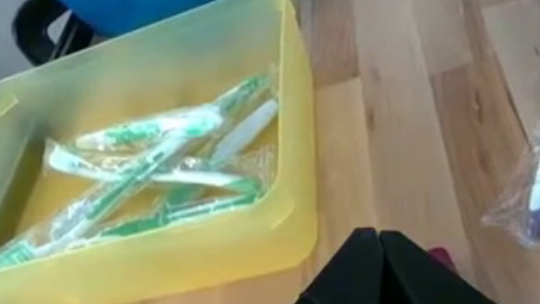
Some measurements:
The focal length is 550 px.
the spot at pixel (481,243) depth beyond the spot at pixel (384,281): 0.17 m.
